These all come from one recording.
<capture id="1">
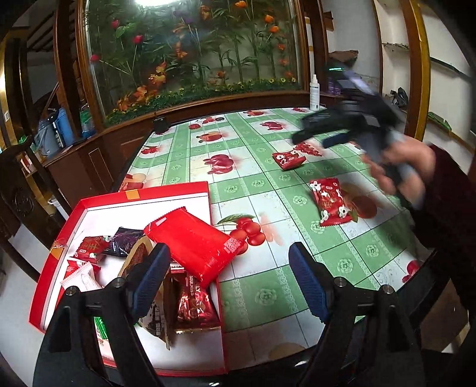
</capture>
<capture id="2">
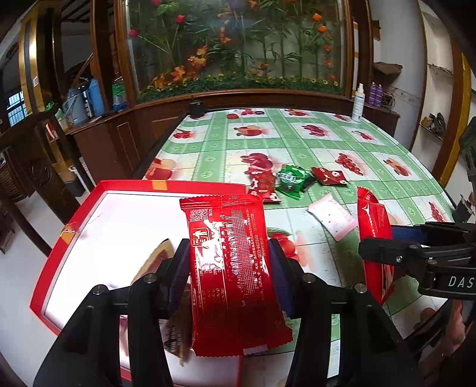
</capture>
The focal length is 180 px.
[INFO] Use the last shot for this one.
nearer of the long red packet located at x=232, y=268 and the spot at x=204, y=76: The long red packet located at x=232, y=268.
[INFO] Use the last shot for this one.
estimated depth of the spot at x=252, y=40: 97.6 cm.
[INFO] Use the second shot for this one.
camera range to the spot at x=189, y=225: 11.7 cm.
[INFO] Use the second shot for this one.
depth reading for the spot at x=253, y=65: 110.8 cm.
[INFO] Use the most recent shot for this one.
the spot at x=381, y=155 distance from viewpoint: 37.6 cm.
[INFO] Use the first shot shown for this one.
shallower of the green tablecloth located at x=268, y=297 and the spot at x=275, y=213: The green tablecloth located at x=268, y=297.
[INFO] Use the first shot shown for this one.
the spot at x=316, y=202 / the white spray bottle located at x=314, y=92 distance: 65.5 cm.
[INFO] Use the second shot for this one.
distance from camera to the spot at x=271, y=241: 11.2 cm.
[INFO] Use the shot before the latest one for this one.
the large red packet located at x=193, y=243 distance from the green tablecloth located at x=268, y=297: 9.4 cm.
